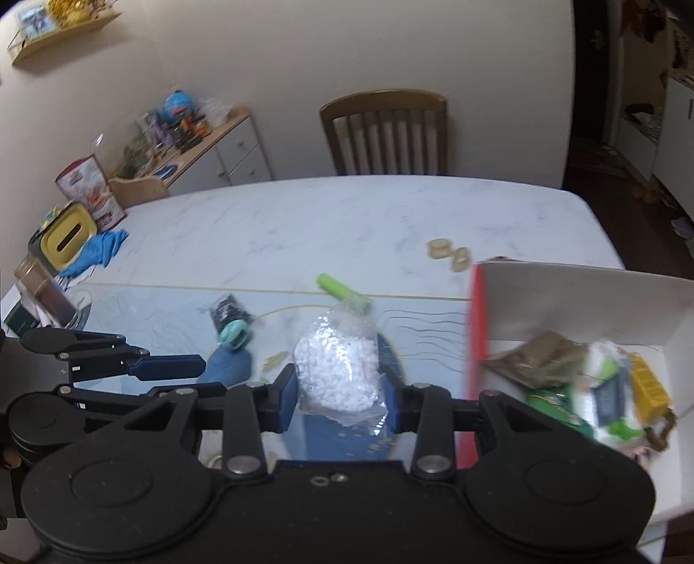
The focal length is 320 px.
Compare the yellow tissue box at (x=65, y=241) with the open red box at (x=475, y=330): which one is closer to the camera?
open red box
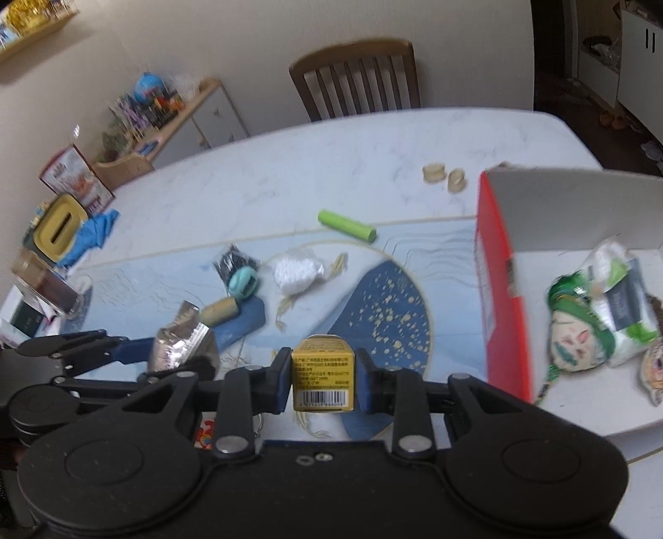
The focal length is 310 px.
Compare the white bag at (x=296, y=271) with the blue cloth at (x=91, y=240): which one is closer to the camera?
white bag
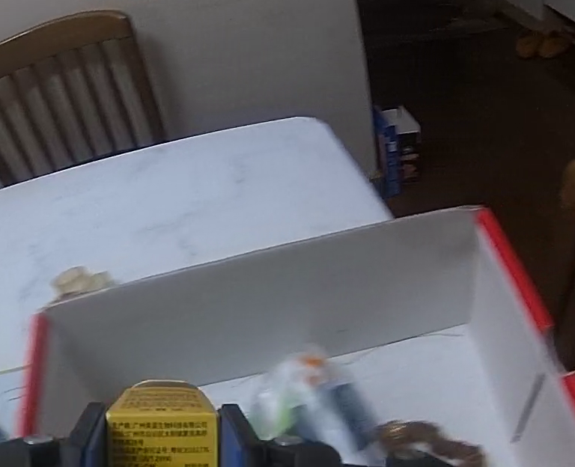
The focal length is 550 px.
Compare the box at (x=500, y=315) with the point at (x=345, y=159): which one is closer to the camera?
box at (x=500, y=315)
